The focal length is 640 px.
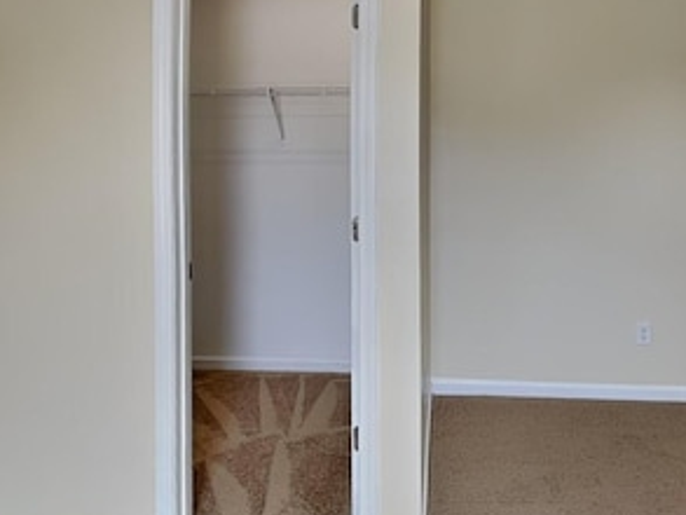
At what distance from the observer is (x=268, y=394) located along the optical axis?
3687 millimetres

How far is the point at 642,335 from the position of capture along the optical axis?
11.0 feet

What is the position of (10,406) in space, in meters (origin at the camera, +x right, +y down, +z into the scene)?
(-1.08, 0.46, 2.36)

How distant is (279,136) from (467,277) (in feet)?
4.50

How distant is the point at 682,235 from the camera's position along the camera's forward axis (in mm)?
3235

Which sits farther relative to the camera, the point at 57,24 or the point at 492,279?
the point at 492,279

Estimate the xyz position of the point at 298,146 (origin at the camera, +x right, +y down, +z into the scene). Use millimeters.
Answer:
(-249, -680, 3818)

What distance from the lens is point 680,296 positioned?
10.8 ft

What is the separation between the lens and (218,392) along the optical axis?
12.3 feet

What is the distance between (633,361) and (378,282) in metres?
2.01

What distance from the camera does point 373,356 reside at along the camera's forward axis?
211cm

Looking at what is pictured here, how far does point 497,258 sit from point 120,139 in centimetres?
207

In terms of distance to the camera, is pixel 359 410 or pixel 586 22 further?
pixel 586 22

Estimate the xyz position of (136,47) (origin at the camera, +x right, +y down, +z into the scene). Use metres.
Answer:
(-0.66, -0.69, 2.08)

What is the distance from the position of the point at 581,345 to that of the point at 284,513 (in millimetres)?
1784

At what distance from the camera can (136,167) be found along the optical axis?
216cm

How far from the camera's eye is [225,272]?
403 centimetres

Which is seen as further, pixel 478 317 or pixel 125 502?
pixel 478 317

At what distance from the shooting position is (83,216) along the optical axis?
87.5 inches

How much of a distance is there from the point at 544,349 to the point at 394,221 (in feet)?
6.01

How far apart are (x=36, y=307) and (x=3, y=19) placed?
95 cm
